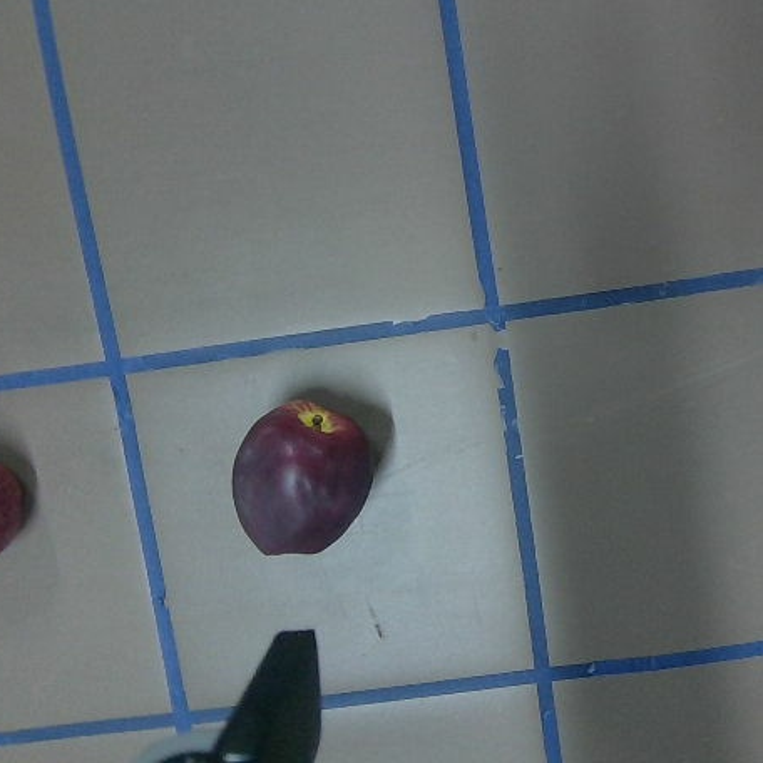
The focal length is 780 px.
the maroon apple at pixel column 302, row 477 from gripper fingertips (inches): 11.2
